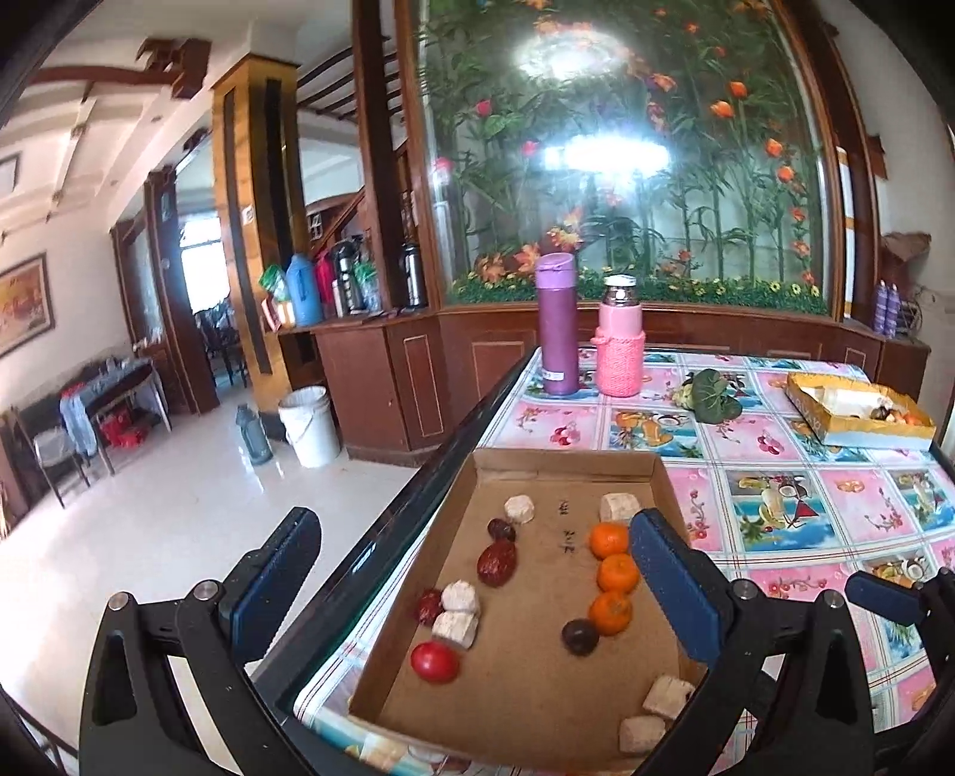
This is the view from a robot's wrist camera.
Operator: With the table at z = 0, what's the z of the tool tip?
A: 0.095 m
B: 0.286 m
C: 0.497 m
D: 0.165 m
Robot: D
